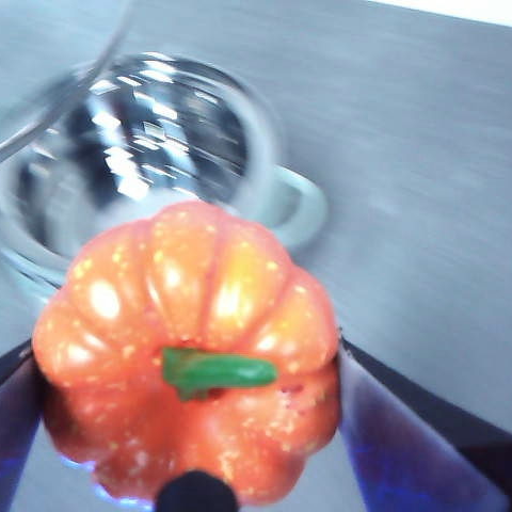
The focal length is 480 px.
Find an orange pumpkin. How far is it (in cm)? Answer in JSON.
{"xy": [187, 363], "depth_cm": 10.9}
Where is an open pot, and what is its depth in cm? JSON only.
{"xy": [147, 138], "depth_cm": 48.6}
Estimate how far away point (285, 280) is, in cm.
12.1
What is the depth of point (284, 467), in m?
0.116
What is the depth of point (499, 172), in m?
0.492
